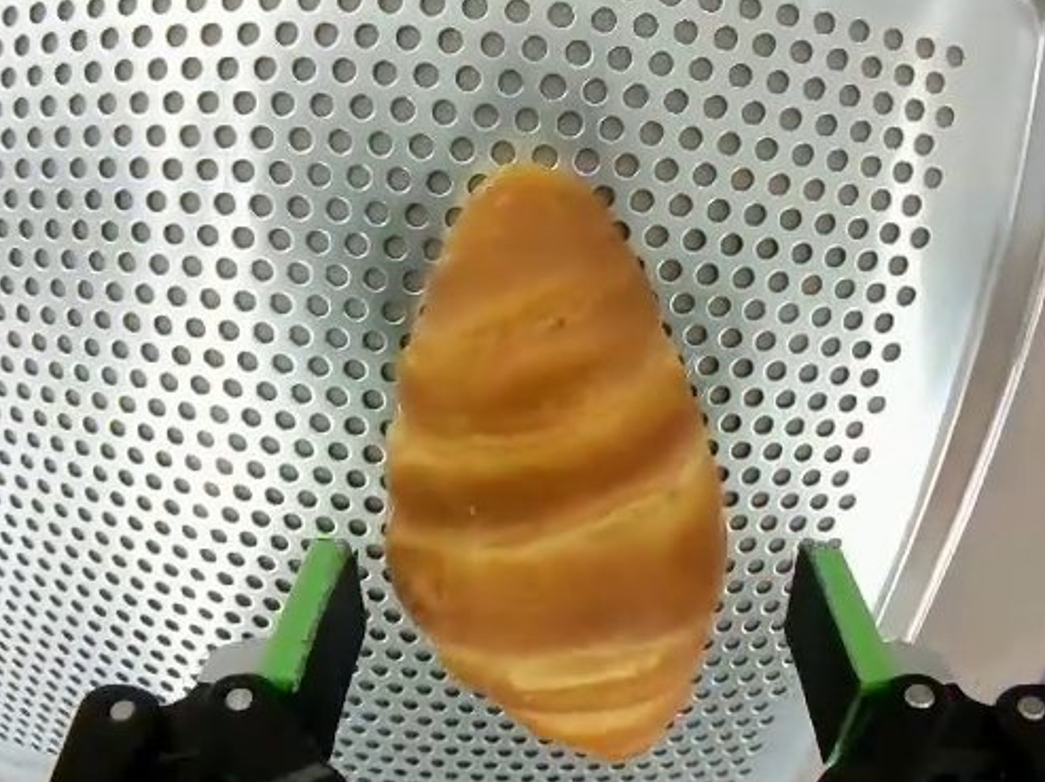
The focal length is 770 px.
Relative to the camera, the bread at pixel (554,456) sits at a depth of 13 cm.
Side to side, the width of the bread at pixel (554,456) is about 6 cm.
